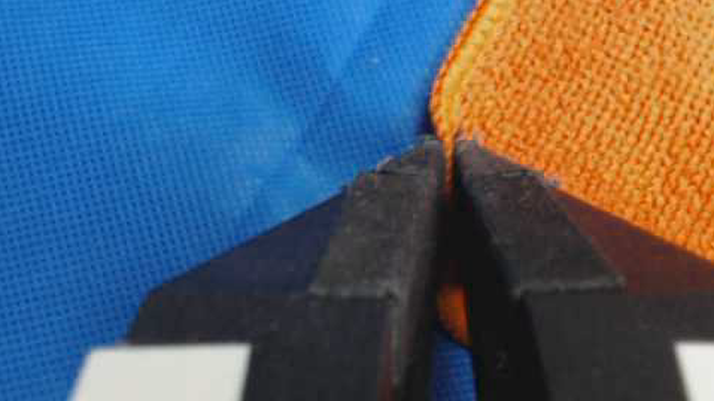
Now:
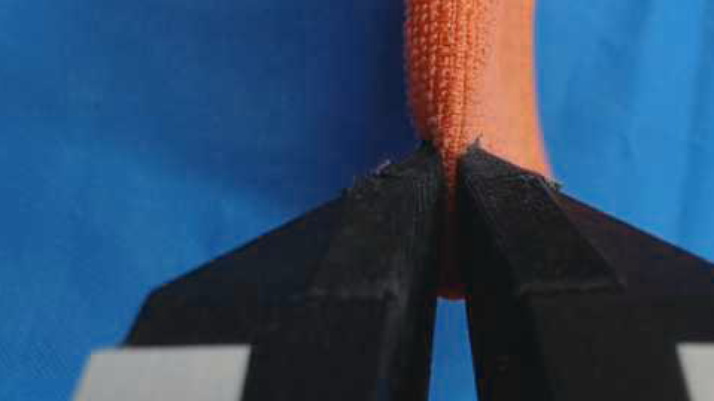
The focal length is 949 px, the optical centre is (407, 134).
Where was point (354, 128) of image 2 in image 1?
out of view
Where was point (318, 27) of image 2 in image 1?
out of view
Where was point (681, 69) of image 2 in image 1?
out of view
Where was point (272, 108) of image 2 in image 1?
out of view
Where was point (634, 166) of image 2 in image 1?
out of view
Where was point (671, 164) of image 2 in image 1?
out of view
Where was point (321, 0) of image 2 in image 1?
out of view
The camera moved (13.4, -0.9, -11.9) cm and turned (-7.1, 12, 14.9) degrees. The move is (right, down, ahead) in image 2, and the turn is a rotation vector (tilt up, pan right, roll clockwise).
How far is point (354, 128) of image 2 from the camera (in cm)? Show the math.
Match in image 1: out of view, so can't triangulate
Estimated depth ≈ 30.5 cm
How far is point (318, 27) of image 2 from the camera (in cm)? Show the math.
Match in image 1: out of view, so can't triangulate
Estimated depth ≈ 30.7 cm
